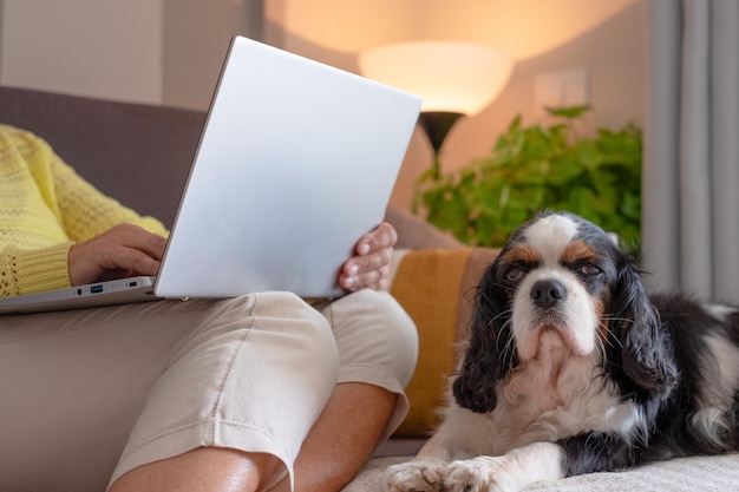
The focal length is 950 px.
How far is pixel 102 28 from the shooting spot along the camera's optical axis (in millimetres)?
2771

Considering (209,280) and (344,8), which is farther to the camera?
(344,8)

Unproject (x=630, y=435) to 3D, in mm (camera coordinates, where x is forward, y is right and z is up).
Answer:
(1406, 386, -280)

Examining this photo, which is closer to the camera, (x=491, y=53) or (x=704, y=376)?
(x=704, y=376)

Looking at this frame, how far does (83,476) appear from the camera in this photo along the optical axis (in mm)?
1258

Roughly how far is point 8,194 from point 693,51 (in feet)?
5.33

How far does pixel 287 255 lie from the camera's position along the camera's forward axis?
1.38m

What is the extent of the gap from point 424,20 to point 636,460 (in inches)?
92.9

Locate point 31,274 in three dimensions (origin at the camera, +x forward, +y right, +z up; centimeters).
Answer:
(138, -49, -4)

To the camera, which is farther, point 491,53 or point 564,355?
point 491,53

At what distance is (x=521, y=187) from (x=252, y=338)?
1600mm

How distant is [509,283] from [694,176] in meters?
1.05

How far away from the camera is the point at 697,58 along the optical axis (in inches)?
91.8

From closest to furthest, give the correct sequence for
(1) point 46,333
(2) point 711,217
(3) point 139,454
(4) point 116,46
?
(3) point 139,454 < (1) point 46,333 < (2) point 711,217 < (4) point 116,46

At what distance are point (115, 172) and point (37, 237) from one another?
1.96ft

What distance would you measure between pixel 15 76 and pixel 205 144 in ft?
5.53

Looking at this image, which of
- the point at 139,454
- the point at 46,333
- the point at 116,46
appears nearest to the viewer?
the point at 139,454

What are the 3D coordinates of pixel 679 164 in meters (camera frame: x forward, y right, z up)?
(2.41, 0.78, 0.21)

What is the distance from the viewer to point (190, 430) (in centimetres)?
108

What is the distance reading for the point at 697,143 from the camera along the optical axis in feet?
7.67

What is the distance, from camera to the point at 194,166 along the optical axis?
1.15 meters

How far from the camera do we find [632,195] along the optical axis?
2.58 m

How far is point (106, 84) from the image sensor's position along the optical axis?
2.80 meters
